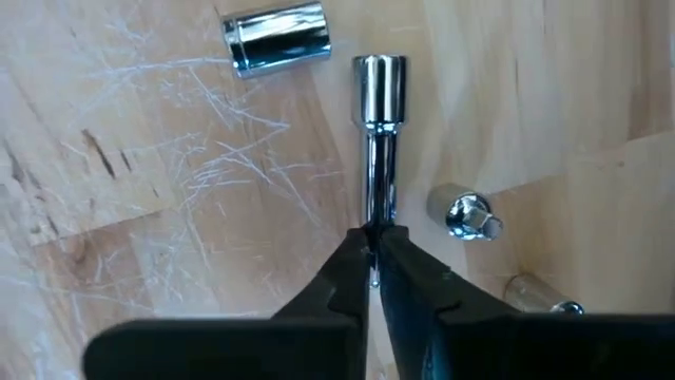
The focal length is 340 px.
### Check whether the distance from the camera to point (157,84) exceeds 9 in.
No

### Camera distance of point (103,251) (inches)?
4.1 in

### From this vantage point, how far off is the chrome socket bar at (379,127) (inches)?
3.9 in

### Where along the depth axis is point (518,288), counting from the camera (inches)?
5.0 in

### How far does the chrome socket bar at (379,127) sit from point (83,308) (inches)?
4.2 in

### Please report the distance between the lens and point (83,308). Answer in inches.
4.2 in

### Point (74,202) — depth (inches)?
3.9 in

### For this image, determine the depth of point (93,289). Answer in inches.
4.1 in

